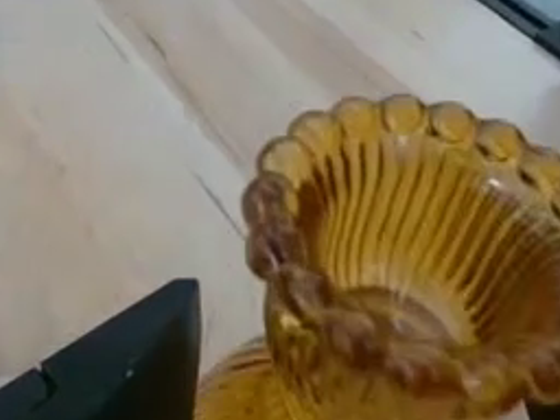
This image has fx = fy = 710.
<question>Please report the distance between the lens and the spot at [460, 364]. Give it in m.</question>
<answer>~0.065 meters</answer>
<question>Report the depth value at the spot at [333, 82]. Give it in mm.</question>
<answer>~241 millimeters</answer>
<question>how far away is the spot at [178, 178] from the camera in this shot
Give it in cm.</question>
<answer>~19.9 centimeters</answer>
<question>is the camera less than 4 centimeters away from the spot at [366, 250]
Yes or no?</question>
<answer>no</answer>
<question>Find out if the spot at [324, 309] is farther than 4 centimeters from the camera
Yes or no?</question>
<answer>yes</answer>
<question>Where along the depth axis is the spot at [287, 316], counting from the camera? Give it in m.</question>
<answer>~0.069 meters</answer>
